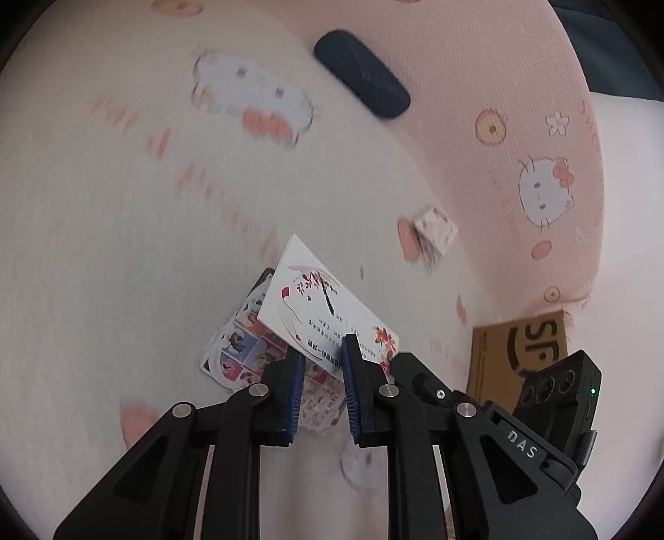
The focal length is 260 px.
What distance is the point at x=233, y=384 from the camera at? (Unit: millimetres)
The range from the camera to the point at x=233, y=384 is 125 millimetres.
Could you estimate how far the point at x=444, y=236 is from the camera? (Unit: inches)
From the viewpoint of this photo, the point at x=444, y=236 is 12.6 inches away.
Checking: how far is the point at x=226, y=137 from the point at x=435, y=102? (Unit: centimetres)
Taking depth into account, the point at x=226, y=137 and the point at x=435, y=102 are 32.2 centimetres apart.
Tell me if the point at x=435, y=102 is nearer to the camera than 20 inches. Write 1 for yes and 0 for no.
1
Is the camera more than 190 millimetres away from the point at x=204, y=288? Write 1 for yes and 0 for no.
0
